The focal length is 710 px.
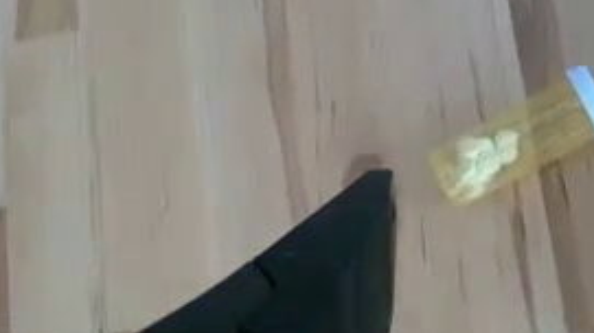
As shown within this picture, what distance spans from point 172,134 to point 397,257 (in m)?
0.104

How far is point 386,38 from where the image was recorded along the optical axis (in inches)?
10.51

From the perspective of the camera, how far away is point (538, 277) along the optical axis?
24.3cm

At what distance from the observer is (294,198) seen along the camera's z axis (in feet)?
0.914

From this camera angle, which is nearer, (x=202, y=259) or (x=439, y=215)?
(x=439, y=215)

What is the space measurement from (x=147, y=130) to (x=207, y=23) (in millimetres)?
49

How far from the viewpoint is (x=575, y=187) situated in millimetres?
238

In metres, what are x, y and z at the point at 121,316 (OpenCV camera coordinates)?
(-0.065, 0.057, 0.305)

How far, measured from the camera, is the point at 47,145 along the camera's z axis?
32.2 cm

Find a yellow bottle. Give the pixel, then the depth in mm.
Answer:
(520,136), 243 mm

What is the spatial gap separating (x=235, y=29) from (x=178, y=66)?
0.028 meters

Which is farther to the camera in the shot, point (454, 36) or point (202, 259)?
point (202, 259)

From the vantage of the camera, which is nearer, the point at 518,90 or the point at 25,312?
the point at 518,90

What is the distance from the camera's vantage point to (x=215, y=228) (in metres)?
0.291

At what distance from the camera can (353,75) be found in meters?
0.271

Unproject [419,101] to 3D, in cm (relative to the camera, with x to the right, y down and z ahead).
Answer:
(4.6, -2.4, 26.1)

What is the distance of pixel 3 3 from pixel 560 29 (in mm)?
239

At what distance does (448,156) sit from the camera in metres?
0.254
